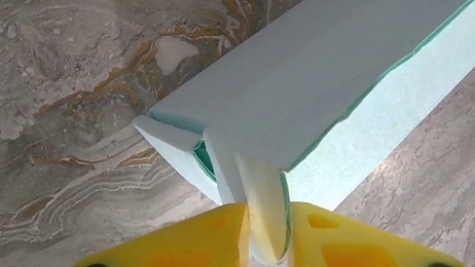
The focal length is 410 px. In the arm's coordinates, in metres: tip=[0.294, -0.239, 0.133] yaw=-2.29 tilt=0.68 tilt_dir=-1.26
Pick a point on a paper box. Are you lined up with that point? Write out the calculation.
Paper box: at (359, 64)
Where the gripper would land if it went straight down: (265, 225)
Offset right in the picture ≈ 0.027 m
Offset up in the picture ≈ 0.039 m
Picture right, in the arm's axes = (cos(yaw), sin(yaw)) = (cos(-2.29), sin(-2.29)) = (-0.659, -0.752)
Picture up, in the arm's axes = (-sin(yaw), cos(yaw)) = (0.752, -0.659)
Move = offset right · picture right + offset up · picture up = 0.027 · (-0.659, -0.752) + 0.039 · (0.752, -0.659) = (0.012, -0.046) m
Goal = tip + move = (0.294, -0.239) + (0.012, -0.046) = (0.306, -0.285) m
Distance to move = √(0.012² + (-0.046)²) = 0.048 m
Lined up (within 0.02 m)? 0.048 ≥ 0.02, so no
